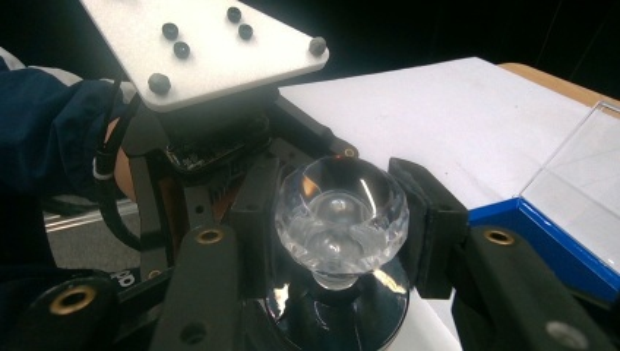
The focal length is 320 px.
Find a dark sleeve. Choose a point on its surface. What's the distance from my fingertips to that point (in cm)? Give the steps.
Where the fingertips would meet: pixel (334, 193), depth ~ 11.2 cm
Dark sleeve: pixel (53, 113), depth ~ 21.0 cm
Ahead = object depth - fingertip depth = 21.0 - 11.2 = 9.8 cm
Right of the fingertips ~ -17.9 cm
Down from the fingertips ~ -4.8 cm
Distance = sqrt(ahead**2 + right**2 + down**2) = sqrt(9.8**2 + (-17.9)**2 + (-4.8)**2) = 21.0 cm
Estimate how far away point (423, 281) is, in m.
0.079
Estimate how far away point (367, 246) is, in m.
0.077
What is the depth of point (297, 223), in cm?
8.1
